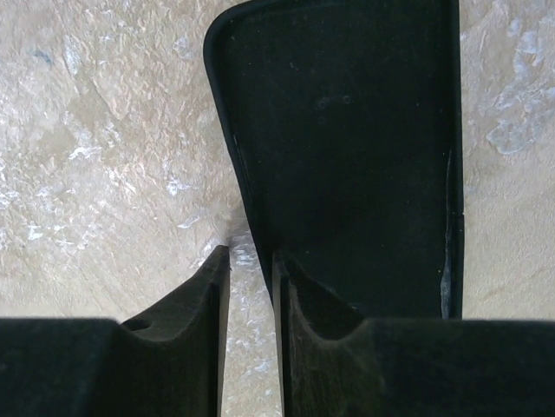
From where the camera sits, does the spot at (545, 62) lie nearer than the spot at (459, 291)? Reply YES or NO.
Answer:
YES
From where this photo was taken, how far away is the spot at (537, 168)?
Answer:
15.1 centimetres
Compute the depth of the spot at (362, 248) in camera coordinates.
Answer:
15.5 centimetres
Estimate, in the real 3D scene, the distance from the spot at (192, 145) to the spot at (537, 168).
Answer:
13.3 centimetres
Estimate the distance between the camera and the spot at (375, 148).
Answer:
13.9 centimetres
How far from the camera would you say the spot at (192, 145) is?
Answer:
13.7 centimetres
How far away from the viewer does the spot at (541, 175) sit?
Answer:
15.3 centimetres
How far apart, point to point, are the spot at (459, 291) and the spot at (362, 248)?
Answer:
5.0 centimetres
